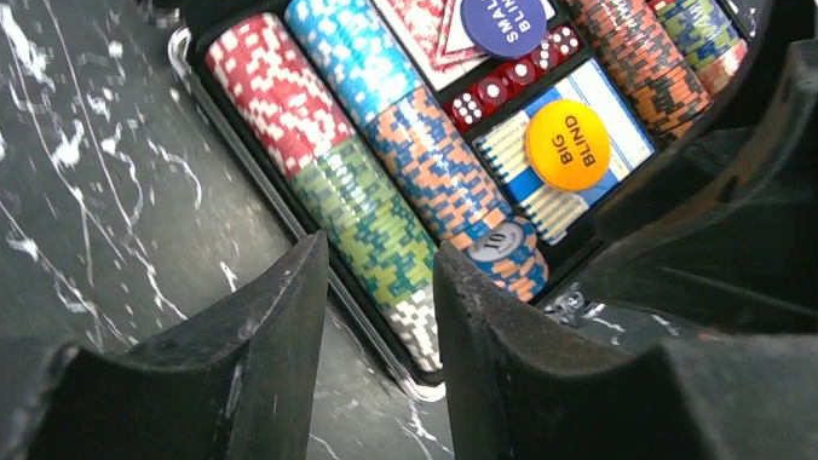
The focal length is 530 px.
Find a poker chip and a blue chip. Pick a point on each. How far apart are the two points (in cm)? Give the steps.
Poker chip: pixel (332, 17), depth ≈ 24.0 cm
Blue chip: pixel (502, 7), depth ≈ 27.5 cm
Offset across the image ≈ 8.8 cm
Depth offset = 27.5 - 24.0 = 3.5 cm
Distance = √(offset across the image² + depth offset²) = √(8.8² + 3.5²) = 9.5 cm
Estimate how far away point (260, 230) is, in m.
0.264
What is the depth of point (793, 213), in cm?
14.4
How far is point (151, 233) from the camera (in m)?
0.251
